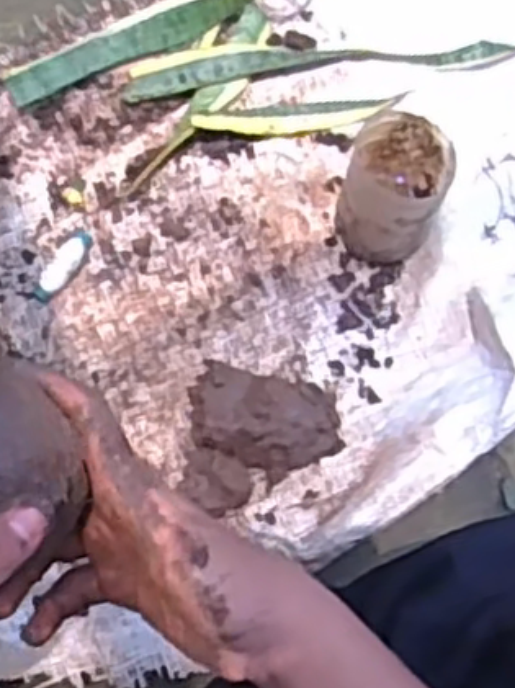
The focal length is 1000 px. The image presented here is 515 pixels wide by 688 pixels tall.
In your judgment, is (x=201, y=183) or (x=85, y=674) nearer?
(x=85, y=674)

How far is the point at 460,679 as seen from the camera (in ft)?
1.508

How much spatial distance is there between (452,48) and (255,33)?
5.88 inches

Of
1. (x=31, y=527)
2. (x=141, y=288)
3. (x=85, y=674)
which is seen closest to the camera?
(x=31, y=527)

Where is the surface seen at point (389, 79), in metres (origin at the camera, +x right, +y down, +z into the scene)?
(0.100, -0.202, 0.777)

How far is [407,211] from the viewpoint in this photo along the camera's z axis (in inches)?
26.50

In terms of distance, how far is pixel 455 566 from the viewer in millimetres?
478

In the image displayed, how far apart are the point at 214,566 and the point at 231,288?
0.376 meters

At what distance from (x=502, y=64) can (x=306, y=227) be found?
0.649 feet

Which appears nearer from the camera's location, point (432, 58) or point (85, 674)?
point (85, 674)

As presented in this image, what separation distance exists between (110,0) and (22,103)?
121 millimetres

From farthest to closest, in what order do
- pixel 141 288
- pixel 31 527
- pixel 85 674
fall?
1. pixel 141 288
2. pixel 85 674
3. pixel 31 527

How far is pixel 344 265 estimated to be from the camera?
0.741 metres

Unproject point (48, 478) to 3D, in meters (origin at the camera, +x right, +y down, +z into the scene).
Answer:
(-0.081, 0.052, 0.383)

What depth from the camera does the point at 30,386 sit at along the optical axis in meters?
0.401

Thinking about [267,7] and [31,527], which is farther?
[267,7]

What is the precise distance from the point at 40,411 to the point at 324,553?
301 mm

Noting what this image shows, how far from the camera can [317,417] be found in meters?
0.666

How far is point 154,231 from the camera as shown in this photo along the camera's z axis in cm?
74.5

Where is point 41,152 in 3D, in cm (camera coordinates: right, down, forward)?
(-16.5, -14.6, 75.4)

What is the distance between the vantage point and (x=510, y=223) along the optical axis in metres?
0.750

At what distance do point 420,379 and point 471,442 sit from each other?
0.074 m

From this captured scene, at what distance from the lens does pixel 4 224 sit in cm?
73.8
